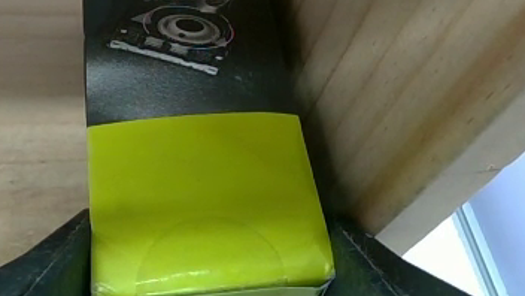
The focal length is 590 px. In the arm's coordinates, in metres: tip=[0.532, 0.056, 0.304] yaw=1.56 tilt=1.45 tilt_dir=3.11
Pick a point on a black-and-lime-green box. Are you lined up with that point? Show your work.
Black-and-lime-green box: at (209, 232)
Spot straight below the gripper: (203, 215)
Gap right in the picture ≈ -0.001 m
Gap up in the picture ≈ -0.013 m
Picture right, in the arm's axes = (cos(yaw), sin(yaw)) = (cos(1.56), sin(1.56)) = (0.011, 1.000)
Picture up, in the arm's axes = (-sin(yaw), cos(yaw)) = (-1.000, 0.011)
Move = gap right × picture right + gap up × picture up = -0.001 × (0.011, 1.000) + (-0.013) × (-1.000, 0.011) = (0.013, -0.001) m
Goal = tip + move = (0.532, 0.056) + (0.013, -0.001) = (0.545, 0.055) m
Distance to move = √(0.013² + (-0.001)²) = 0.013 m
Lined up (within 0.02 m)? 0.013 < 0.02, so yes
